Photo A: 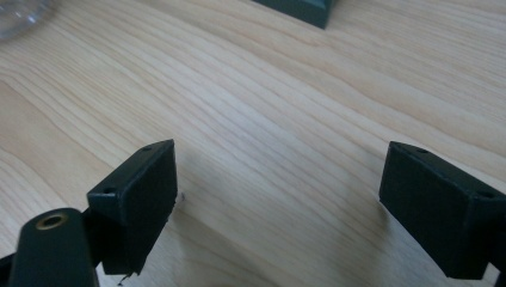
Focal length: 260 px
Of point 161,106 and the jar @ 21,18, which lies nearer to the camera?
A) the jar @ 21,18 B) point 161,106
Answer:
B
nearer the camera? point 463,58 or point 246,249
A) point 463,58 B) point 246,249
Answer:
B
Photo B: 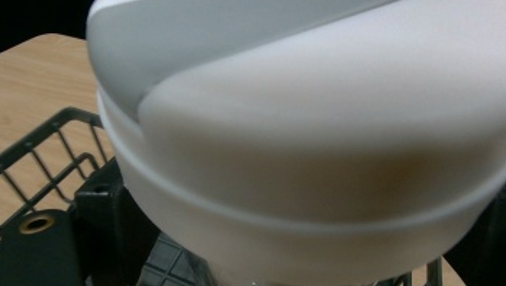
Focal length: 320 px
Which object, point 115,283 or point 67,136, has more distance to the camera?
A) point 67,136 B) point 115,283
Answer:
A
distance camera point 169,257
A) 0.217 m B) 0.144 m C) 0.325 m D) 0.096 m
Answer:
A
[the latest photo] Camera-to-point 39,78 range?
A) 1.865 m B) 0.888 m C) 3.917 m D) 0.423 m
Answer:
D
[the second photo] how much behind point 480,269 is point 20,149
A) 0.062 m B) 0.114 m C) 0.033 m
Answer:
B
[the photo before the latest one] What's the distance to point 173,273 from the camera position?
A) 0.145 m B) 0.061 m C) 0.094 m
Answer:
C
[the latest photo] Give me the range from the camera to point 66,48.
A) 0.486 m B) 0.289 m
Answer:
A
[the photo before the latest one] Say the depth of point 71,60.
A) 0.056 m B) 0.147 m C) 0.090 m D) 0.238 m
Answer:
B
